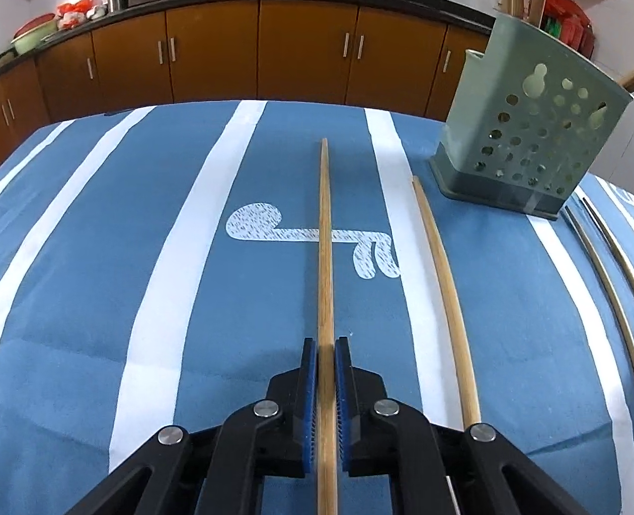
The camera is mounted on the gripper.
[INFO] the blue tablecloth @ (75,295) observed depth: 13.1 cm
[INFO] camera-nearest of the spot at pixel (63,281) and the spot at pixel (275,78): the spot at pixel (63,281)
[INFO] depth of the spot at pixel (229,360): 12.1 cm
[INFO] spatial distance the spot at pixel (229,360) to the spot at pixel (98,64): 149.4 cm
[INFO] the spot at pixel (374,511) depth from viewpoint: 8.4 cm
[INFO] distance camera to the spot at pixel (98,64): 89.9 cm
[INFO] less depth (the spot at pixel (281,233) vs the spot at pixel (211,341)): the spot at pixel (211,341)
